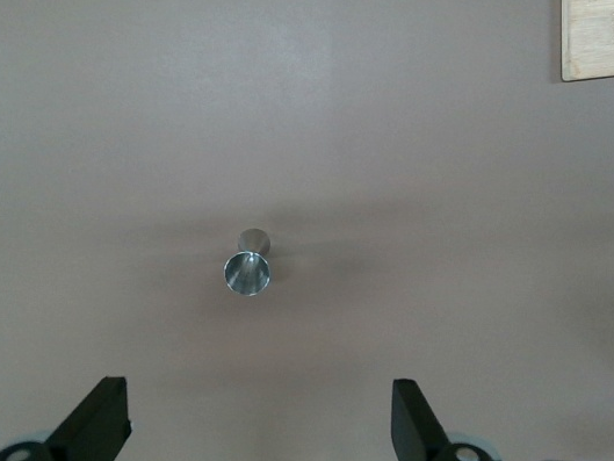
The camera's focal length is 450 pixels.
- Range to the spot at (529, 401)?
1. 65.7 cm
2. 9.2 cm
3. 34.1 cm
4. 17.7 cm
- 1
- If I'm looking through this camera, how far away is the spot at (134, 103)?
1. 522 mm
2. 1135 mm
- 1
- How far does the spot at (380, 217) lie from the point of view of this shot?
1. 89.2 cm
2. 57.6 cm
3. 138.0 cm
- 2
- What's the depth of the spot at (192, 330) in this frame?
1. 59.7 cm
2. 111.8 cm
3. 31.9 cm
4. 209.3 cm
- 1
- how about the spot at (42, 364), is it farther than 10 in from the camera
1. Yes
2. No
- 1
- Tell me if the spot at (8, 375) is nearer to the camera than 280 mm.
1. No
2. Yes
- 1
